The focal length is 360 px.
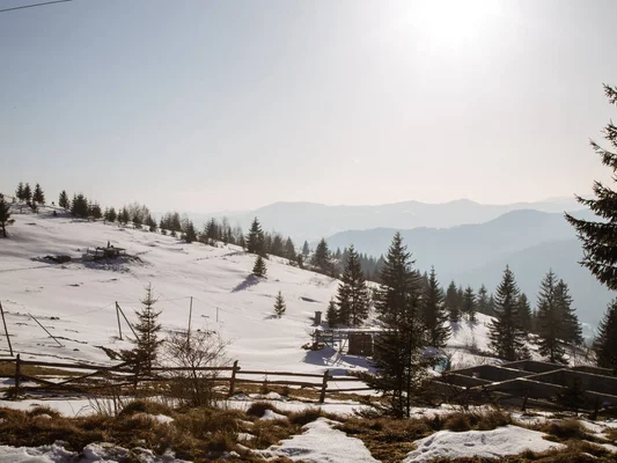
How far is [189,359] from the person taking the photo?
10773 mm

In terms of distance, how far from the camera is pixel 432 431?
8.95 metres

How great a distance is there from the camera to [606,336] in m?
42.0

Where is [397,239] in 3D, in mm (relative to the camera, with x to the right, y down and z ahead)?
(11360, 994, 46286)

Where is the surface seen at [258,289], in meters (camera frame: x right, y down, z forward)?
(-9.00, 10.64, 65.98)

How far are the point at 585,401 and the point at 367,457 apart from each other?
17518 millimetres

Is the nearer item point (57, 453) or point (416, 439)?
point (57, 453)

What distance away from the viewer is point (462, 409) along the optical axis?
11.2 meters

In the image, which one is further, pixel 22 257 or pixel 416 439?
pixel 22 257

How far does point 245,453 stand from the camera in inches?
268

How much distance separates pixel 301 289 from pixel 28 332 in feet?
167

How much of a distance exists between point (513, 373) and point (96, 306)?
141 feet

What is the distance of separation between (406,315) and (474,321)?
75.9m

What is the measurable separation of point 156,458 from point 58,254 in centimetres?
6747

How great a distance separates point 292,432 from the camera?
8725 millimetres

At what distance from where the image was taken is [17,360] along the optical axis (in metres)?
13.0

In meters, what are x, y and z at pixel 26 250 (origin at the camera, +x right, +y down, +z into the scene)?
(-46.37, 3.18, 60.01)

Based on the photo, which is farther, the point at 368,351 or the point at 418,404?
the point at 368,351

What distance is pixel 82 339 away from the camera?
95.2 feet

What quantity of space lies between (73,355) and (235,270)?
50.3 m

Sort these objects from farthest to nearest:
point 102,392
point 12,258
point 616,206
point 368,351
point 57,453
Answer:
point 12,258
point 368,351
point 102,392
point 616,206
point 57,453

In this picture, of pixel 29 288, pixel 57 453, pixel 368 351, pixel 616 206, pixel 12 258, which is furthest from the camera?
pixel 12 258

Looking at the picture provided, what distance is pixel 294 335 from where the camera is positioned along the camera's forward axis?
44.5 meters
